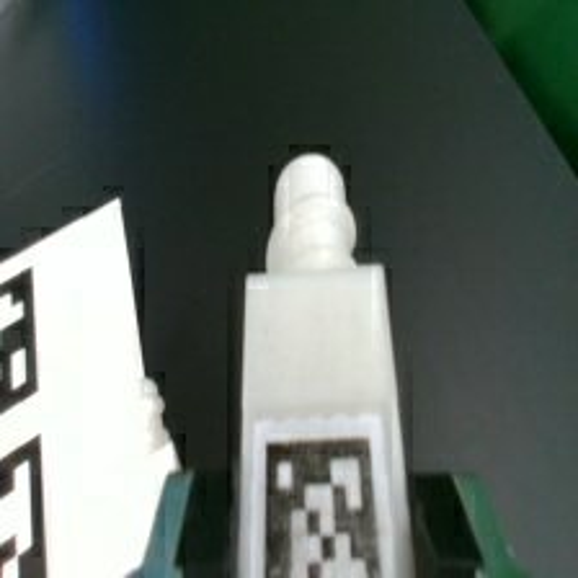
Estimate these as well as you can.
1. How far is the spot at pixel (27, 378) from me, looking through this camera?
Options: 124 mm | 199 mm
199 mm
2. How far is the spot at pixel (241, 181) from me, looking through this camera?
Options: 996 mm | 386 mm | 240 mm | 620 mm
240 mm
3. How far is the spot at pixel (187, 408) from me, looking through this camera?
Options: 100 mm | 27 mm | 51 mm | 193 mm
193 mm
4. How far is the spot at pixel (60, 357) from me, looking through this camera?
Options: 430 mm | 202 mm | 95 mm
202 mm
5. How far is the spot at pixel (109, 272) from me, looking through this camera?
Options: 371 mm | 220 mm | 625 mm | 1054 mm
220 mm
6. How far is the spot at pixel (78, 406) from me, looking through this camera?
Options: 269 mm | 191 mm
191 mm
